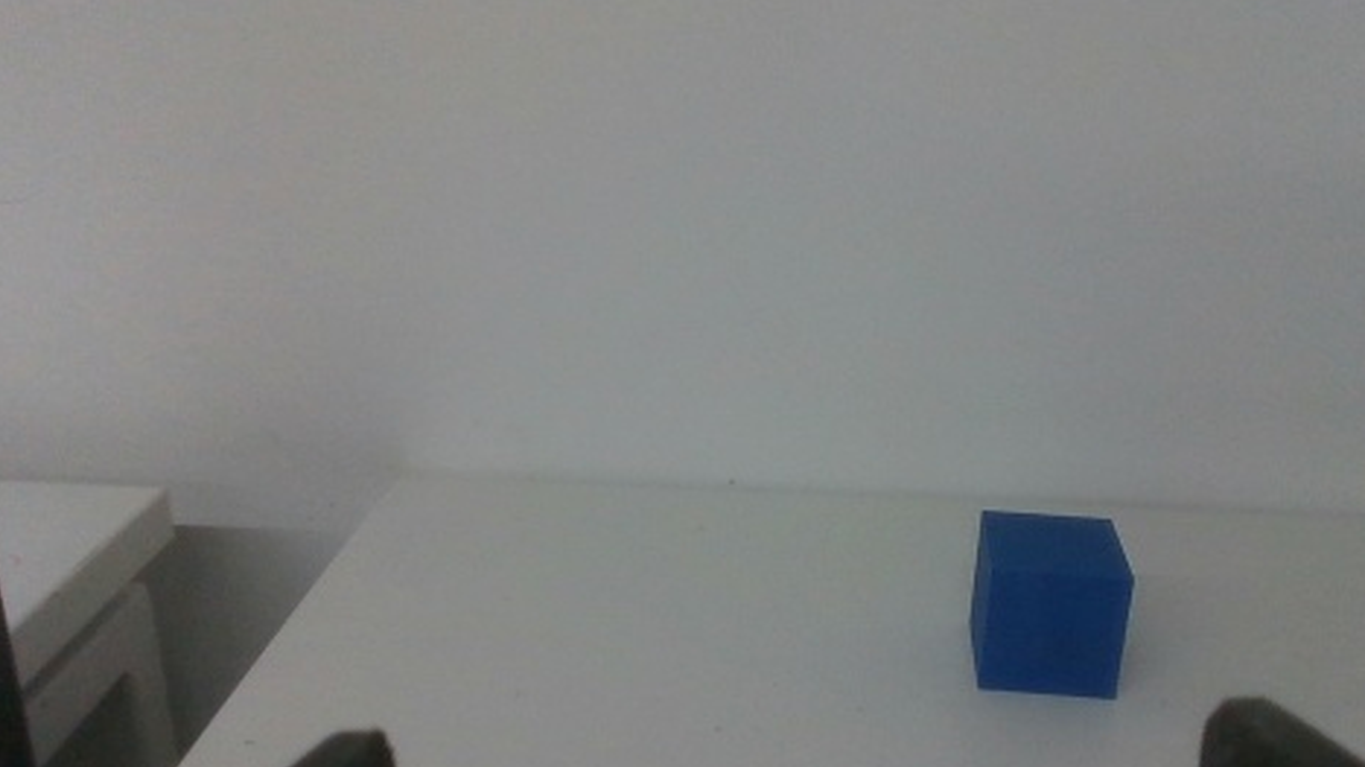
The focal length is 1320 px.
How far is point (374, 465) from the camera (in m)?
0.68
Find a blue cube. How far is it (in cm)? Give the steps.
Position in the image: (1054, 584)
Endpoints: (1045, 693), (1059, 516)
Size in the image = √((1059 - 1045)² + (693 - 516)²) = 178 px
True size ≈ 7.0 cm
Depth = focal length × true size / size in the image = 1320 × 7.0 / 178 = 51.9 cm
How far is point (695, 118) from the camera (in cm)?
59.3
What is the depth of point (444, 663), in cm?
51.2
